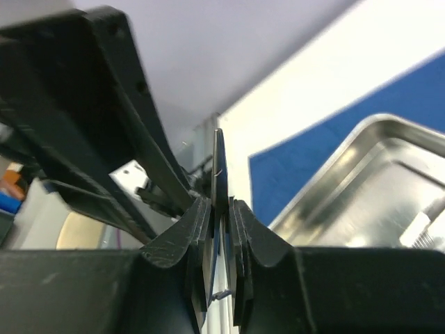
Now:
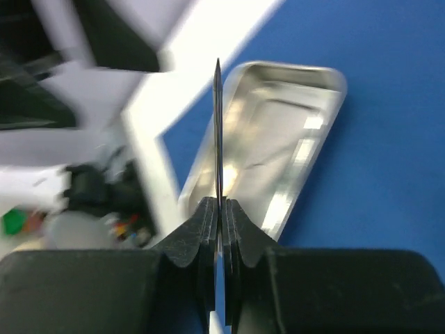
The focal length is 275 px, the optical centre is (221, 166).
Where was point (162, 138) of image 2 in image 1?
[249, 160]
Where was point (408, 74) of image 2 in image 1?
out of view
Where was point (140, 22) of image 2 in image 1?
[261, 40]
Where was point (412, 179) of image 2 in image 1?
out of view
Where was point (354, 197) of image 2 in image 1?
out of view
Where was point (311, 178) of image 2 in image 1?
hidden
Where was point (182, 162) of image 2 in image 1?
[267, 192]
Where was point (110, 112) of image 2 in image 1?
[204, 116]
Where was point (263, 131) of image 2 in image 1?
[376, 193]
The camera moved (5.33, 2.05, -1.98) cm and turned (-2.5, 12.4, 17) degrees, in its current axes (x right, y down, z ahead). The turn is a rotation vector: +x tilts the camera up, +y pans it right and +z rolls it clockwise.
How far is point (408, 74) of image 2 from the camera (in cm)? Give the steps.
Same point in image 1: out of view, so can't triangulate
Depth by eye ≈ 26.8 cm
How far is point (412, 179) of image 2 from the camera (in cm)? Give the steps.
Same point in image 1: out of view, so can't triangulate
Depth by eye ≈ 24.7 cm
